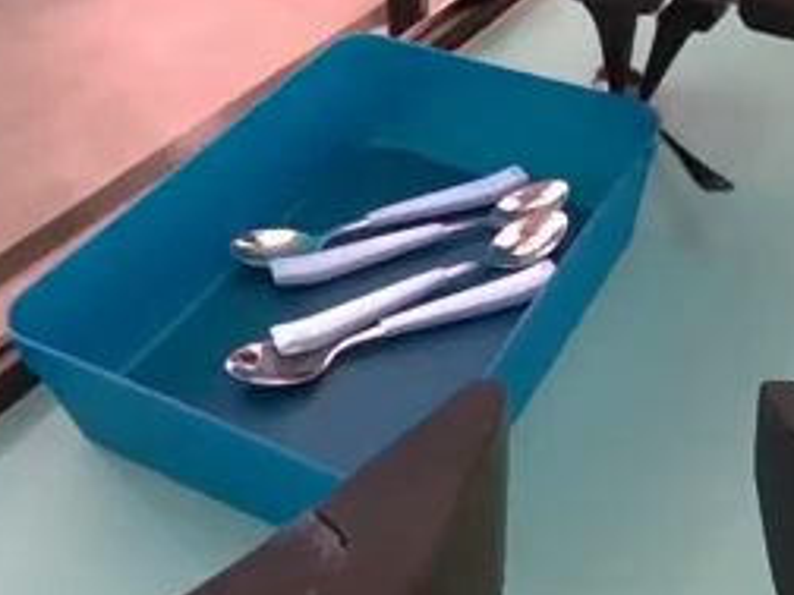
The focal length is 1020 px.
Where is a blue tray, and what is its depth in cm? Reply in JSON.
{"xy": [395, 121], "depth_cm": 58.2}
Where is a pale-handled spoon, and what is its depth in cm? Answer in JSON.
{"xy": [256, 363], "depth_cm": 45.2}
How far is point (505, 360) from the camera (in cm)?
38.3
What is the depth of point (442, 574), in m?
0.071
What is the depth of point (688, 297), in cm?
49.7
